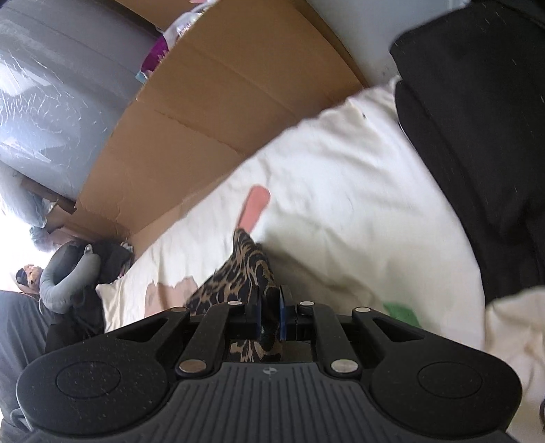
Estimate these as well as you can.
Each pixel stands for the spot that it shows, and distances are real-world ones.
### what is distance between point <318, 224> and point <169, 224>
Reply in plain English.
Approximately 16.1 in.

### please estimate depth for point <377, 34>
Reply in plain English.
Somewhere near 9.6 in.

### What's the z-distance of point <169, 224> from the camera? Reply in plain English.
Roughly 21.9 in from the viewpoint.

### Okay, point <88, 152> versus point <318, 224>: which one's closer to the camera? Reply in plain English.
The nearer one is point <318, 224>.

